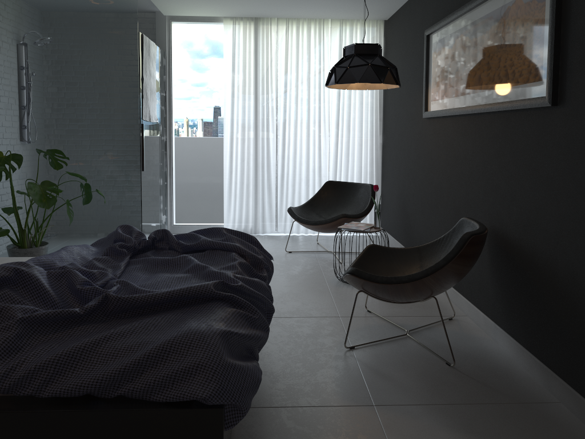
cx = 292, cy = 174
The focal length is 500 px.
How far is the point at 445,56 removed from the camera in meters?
3.79

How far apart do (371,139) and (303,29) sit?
1483mm

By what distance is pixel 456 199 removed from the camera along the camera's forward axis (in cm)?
357

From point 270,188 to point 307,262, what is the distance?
1.40 metres

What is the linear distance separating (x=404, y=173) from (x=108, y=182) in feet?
9.24

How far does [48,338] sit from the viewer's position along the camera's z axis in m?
1.76

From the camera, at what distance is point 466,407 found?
2.22m

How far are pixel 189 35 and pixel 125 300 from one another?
4.48 m

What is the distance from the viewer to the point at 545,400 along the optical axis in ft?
7.51

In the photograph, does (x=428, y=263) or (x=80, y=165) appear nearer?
(x=428, y=263)

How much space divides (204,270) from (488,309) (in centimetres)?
179

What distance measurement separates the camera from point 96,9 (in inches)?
179

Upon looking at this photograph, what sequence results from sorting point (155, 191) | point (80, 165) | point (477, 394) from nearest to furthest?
point (477, 394), point (80, 165), point (155, 191)

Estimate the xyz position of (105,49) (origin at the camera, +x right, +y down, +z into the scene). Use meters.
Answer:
(-1.69, -1.13, 4.57)

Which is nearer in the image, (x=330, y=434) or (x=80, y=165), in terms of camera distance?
(x=330, y=434)

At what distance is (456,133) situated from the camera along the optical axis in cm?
359

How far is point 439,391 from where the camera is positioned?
2.36 m

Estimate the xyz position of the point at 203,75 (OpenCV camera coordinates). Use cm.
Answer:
(-103, -115, 586)

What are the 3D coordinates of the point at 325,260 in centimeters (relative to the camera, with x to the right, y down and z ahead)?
(31, 81, 478)

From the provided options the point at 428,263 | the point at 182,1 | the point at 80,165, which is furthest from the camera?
the point at 182,1

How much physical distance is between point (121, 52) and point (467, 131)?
10.1 feet

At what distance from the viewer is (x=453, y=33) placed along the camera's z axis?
3.63 m
